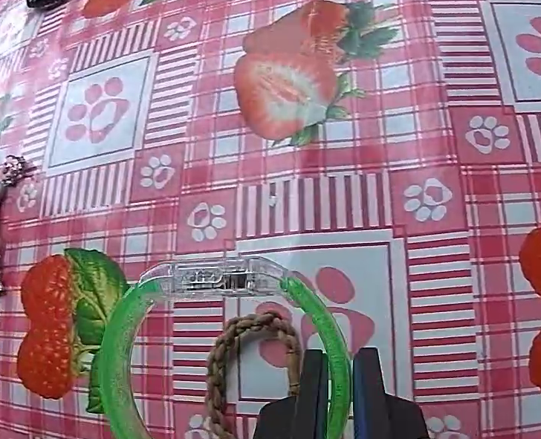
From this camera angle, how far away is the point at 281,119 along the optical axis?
0.698 feet

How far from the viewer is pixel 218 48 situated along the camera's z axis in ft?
0.79

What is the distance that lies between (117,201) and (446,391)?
0.593 feet

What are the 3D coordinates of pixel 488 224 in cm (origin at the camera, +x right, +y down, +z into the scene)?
(8.7, 0.1, 16.9)

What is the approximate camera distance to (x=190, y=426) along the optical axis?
184 millimetres

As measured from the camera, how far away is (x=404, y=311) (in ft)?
0.56

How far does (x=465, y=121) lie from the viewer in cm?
18.5

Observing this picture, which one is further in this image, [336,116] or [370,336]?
[336,116]

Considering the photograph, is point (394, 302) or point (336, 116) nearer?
point (394, 302)

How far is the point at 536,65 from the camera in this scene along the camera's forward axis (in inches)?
7.20

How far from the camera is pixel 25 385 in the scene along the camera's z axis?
219mm

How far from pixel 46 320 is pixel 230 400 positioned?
0.12 m

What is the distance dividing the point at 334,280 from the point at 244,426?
0.238 feet

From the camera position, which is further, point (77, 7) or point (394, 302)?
point (77, 7)

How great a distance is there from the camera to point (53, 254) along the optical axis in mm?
236

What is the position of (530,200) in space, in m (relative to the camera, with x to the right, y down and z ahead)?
(0.107, -0.009, 0.167)

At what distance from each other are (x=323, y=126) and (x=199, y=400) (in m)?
0.13
